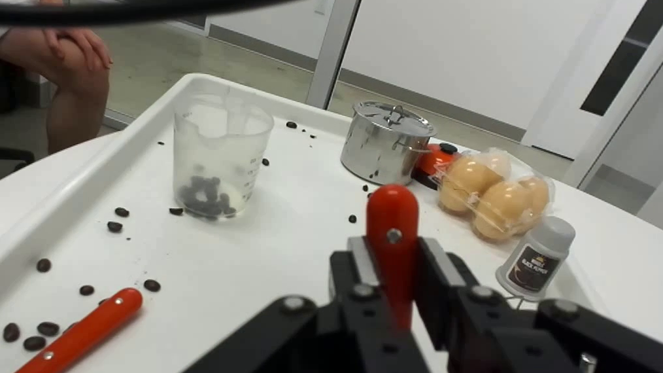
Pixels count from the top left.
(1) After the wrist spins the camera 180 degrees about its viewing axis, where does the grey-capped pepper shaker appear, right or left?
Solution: left
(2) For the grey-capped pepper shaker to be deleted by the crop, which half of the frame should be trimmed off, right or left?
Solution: right
